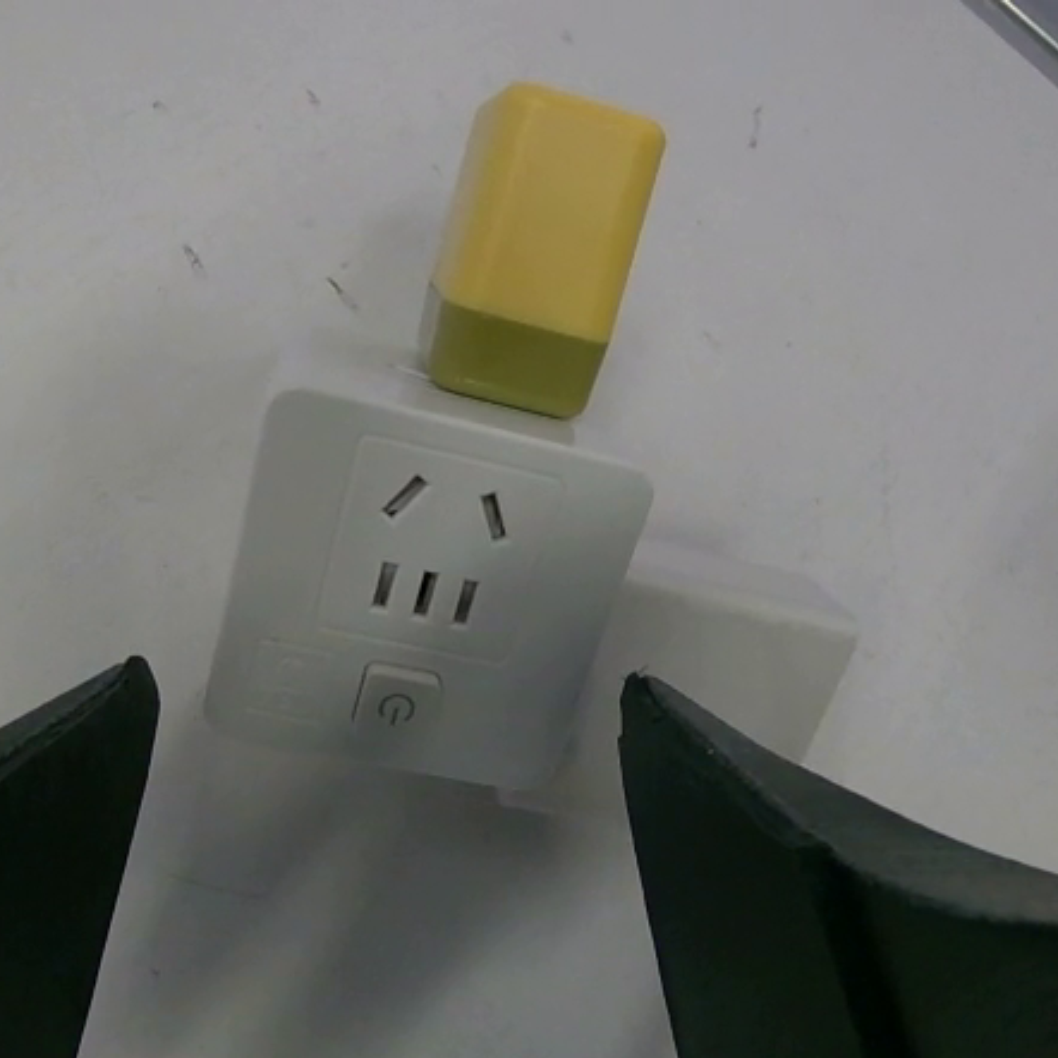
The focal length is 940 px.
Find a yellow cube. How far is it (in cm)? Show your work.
Pixel: (556, 178)
Edges: (494, 400), (578, 98)
Size in pixels = √((578 - 494)² + (400 - 98)²) = 313 px
True size ≈ 4.4 cm
Depth = focal length × true size / size in pixels = 940 × 4.4 / 313 = 13.2 cm
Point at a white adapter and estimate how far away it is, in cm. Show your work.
Pixel: (439, 544)
Edges: (243, 532), (608, 610)
Size in pixels = √((608 - 243)² + (610 - 532)²) = 373 px
True size ≈ 5.6 cm
Depth = focal length × true size / size in pixels = 940 × 5.6 / 373 = 14.1 cm
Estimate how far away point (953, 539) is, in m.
0.26
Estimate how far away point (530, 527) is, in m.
0.14
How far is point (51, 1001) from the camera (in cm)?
11.1
